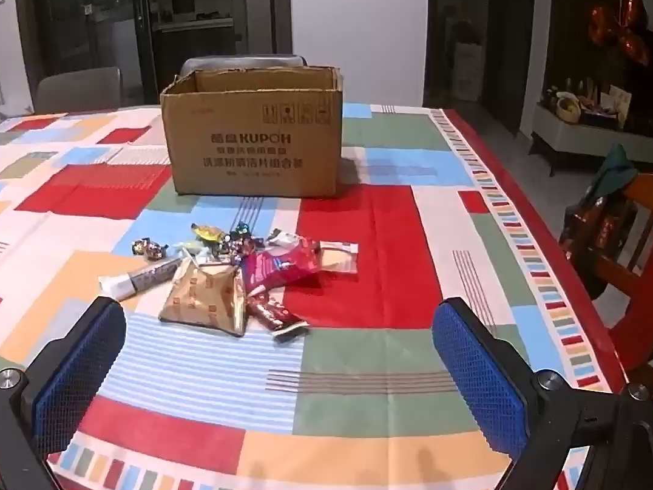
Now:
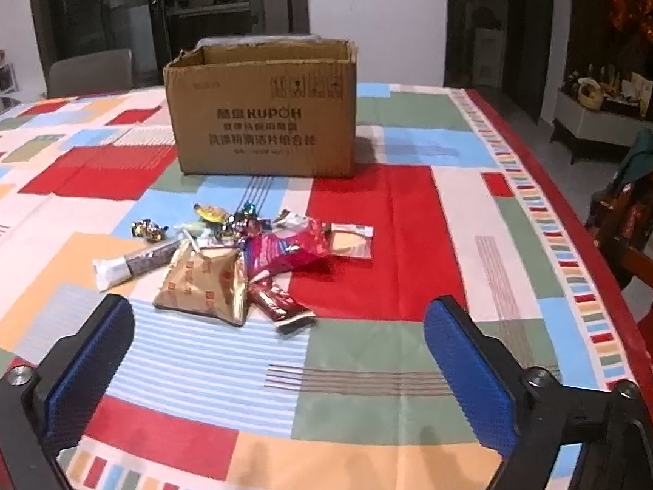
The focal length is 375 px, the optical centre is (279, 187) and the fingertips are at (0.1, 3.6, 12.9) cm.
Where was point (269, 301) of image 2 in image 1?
[266, 313]
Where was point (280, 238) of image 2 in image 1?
[273, 256]
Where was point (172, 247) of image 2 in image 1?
[173, 264]
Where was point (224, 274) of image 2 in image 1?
[225, 289]
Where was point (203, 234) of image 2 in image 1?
[201, 252]
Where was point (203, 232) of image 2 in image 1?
[201, 250]
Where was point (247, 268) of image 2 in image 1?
[244, 283]
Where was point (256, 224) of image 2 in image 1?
[250, 243]
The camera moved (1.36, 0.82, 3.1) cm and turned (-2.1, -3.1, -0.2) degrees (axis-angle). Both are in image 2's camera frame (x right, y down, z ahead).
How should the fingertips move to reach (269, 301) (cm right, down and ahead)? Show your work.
Same point in image 1: (266, 313)
Lens distortion: small
With the camera's turn undone = (266, 313) rotated by (2.1, 3.1, 0.2) degrees = (286, 298)
Shift in x = 286 - 269 = 17 px
Pixels from centre = 286 - 279 = 7 px
Depth = (focal length * move right - pixels from centre * move ahead) / shift = (375 * 1.36 - 7 * 3.1) / 17 = (510 - 21.7) / 17 = 488.3 / 17 = 28.7 cm
Right of the camera ≈ -0.8 cm
Down from the camera ≈ 9.0 cm
From the fingertips = (right, down, depth) - fingertips = (-0.8, 9.0, 28.7) - (0.1, 3.6, 12.9) = (-0.9, 5.4, 15.8) cm
Is that point where the fingertips would close? no
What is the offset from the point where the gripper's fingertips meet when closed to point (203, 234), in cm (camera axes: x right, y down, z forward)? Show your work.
Same point in image 1: (201, 252)
Lens distortion: small
With the camera's turn undone = (201, 252) rotated by (2.1, 3.1, 0.2) degrees = (222, 237)
Shift in x = 222 - 203 = 19 px
Pixels from centre = 222 - 279 = -57 px
Depth = (focal length * move right - pixels from centre * move ahead) / shift = (375 * 1.36 - (-57) * 3.1) / 19 = (510 - (-176.7)) / 19 = 686.7 / 19 = 36.1 cm
Right of the camera ≈ -7.4 cm
Down from the camera ≈ 4.7 cm
From the fingertips = (right, down, depth) - fingertips = (-7.4, 4.7, 36.1) - (0.1, 3.6, 12.9) = (-7.5, 1.1, 23.2) cm
Is that point where the fingertips would close? no
